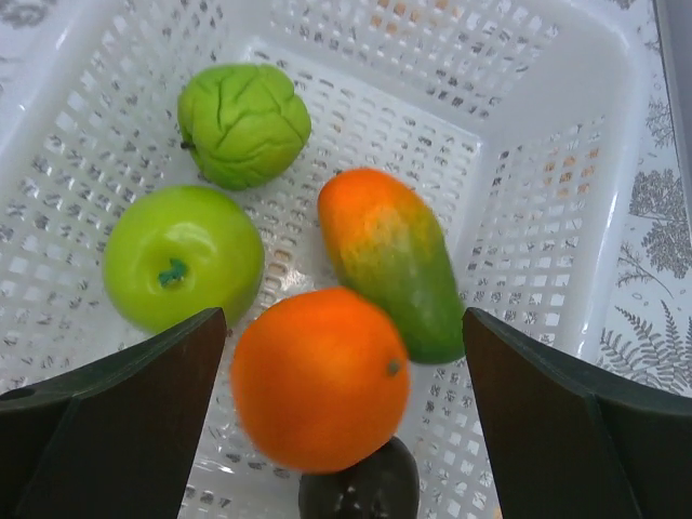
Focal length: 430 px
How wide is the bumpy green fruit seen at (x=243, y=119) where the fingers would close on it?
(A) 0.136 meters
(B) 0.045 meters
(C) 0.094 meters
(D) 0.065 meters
(D) 0.065 meters
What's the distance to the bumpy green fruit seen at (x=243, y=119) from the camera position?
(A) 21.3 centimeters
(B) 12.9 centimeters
(A) 21.3 centimeters
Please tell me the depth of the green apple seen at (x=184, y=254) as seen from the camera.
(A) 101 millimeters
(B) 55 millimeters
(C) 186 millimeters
(C) 186 millimeters
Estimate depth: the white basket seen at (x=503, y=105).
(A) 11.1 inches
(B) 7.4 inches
(A) 11.1 inches
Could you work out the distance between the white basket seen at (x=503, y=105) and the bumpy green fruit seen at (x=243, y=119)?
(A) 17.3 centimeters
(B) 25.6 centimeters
(A) 17.3 centimeters
